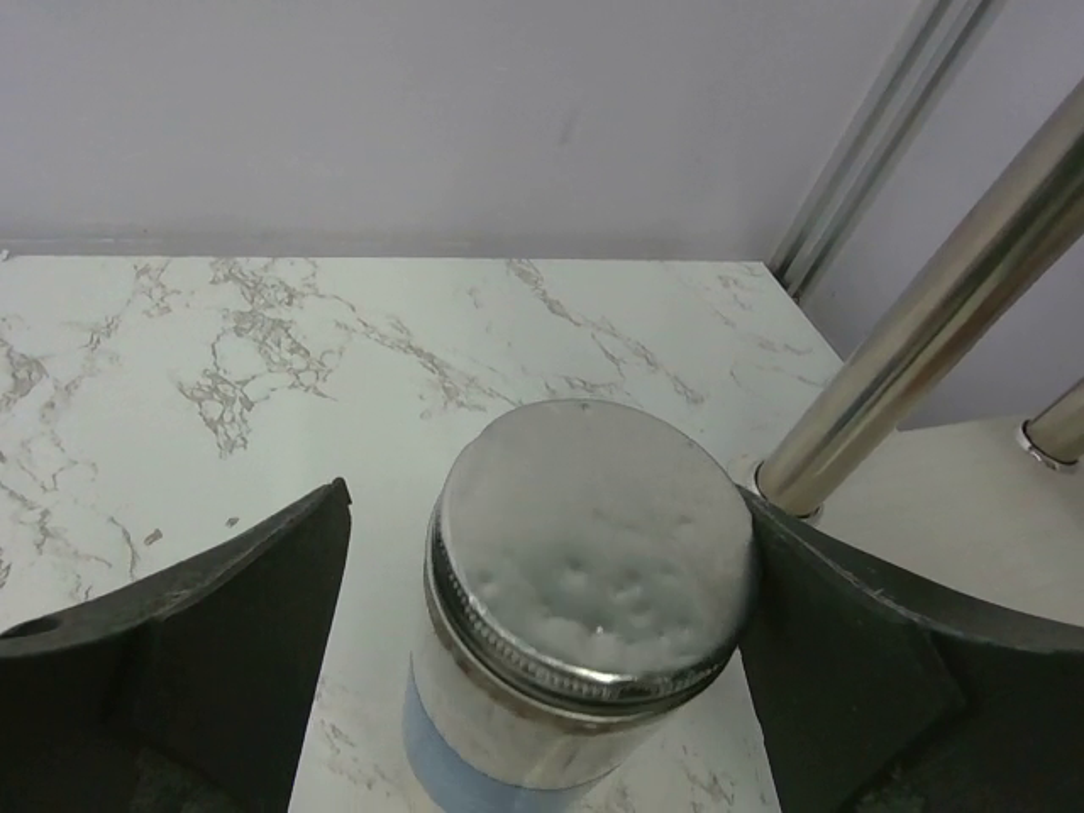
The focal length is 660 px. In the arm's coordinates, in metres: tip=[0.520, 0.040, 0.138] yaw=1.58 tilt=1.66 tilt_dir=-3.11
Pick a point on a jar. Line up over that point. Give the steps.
Jar: at (588, 580)
Going straight down, the gripper lands at: (530, 499)
Error right in the image ≈ 0.004 m
Error up in the image ≈ -0.036 m
Image right, in the arm's axes = (cos(yaw), sin(yaw)) = (cos(1.58), sin(1.58)) = (-0.009, 1.000)
Image up, in the arm's axes = (-sin(yaw), cos(yaw)) = (-1.000, -0.009)
Move = error right × image right + error up × image up = 0.004 × (-0.009, 1.000) + (-0.036) × (-1.000, -0.009) = (0.036, 0.004) m
Goal = tip + move = (0.520, 0.040) + (0.036, 0.004) = (0.556, 0.044) m
Distance to move = √(0.036² + 0.004²) = 0.036 m
Lined up before the move (within 0.02 m)? 0.036 ≥ 0.02, so no
